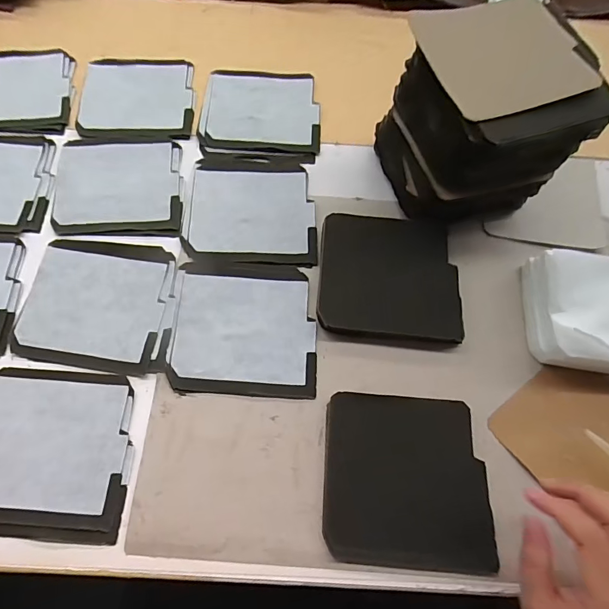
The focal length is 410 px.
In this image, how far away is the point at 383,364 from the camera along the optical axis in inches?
15.36

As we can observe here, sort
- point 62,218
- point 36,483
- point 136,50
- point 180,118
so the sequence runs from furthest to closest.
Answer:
point 136,50 > point 180,118 > point 62,218 > point 36,483

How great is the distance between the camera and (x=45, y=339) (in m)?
0.37

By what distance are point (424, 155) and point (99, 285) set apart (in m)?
0.34

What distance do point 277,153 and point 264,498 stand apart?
374 mm

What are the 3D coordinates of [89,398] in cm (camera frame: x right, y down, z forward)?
(-19.3, 8.4, 35.0)

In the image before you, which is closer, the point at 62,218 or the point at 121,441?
the point at 121,441

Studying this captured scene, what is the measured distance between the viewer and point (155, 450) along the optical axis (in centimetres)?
33.8

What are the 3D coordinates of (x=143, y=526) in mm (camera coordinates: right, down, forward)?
(-131, 179, 312)

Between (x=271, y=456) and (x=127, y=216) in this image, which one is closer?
(x=271, y=456)

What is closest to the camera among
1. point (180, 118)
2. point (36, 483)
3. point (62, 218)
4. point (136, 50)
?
point (36, 483)

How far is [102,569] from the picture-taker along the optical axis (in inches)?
11.62

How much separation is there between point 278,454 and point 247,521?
0.06 m

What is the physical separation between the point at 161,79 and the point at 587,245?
537mm

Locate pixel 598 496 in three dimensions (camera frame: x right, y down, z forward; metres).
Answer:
(0.203, 0.133, 0.288)

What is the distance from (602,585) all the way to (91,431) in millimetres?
384

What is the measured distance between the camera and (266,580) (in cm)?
30.7

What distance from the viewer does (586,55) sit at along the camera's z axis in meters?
0.38

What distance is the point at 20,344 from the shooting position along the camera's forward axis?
1.207 ft

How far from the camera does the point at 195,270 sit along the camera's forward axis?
1.356 ft

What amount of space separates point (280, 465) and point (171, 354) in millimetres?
142

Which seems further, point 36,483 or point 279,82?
point 279,82

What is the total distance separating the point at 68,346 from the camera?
37.2 cm
